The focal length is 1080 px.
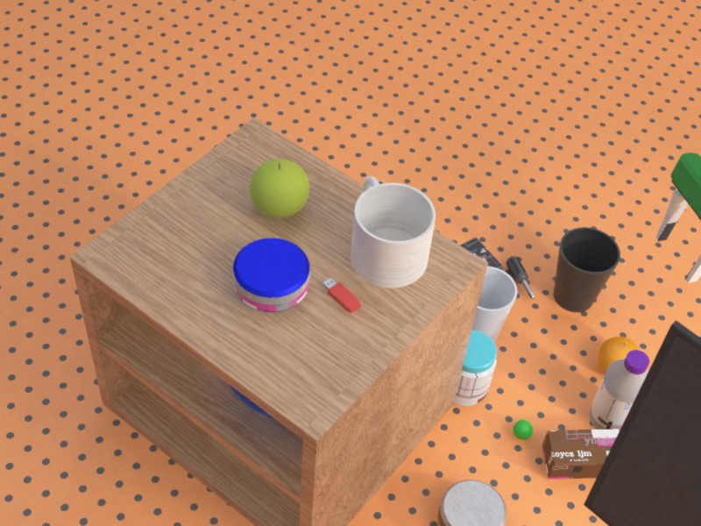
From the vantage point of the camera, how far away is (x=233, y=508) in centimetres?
137.9

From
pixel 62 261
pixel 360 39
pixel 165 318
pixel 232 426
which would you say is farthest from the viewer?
pixel 360 39

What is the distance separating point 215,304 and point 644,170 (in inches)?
36.12

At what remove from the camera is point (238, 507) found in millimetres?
1364

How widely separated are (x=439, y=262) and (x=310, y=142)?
618mm

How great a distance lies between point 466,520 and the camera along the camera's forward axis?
135.0 centimetres

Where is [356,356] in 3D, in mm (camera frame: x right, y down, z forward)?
(6, 101, 1162)

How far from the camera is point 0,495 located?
1.37 meters

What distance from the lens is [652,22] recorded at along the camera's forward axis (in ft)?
6.80

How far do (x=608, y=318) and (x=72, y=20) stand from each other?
1103mm

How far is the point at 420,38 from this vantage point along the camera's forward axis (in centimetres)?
200.3

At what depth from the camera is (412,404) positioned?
4.327ft

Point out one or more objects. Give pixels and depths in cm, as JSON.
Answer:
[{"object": "can", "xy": [271, 274], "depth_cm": 118.2}, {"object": "mug", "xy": [392, 223], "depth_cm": 126.9}, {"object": "screwdriver", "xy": [519, 273], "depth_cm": 163.0}, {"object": "plug", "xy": [342, 295], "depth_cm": 120.2}]

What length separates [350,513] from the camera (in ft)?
4.45

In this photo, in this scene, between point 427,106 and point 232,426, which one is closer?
point 232,426

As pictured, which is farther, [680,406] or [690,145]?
[690,145]

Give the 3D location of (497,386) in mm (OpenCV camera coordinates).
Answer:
(207, 174, 1522)

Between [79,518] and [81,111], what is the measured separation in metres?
0.75
